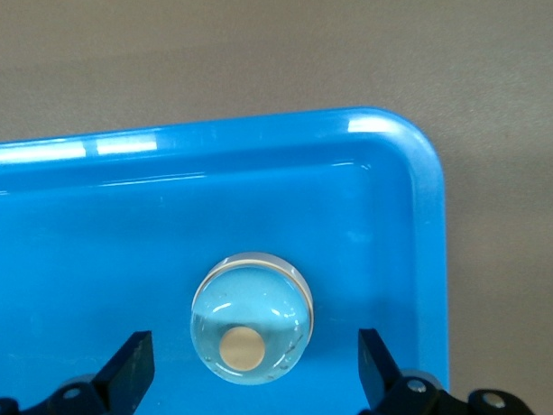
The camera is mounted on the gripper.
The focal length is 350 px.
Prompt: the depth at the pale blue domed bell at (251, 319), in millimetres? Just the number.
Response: 155

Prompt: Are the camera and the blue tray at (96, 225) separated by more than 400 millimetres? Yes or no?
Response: no

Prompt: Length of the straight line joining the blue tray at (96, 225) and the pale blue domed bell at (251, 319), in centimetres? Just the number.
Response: 10.4

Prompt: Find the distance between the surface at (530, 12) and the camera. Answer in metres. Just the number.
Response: 0.166

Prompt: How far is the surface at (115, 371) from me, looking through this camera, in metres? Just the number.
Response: 0.116

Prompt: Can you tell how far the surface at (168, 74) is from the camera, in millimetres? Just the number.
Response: 181

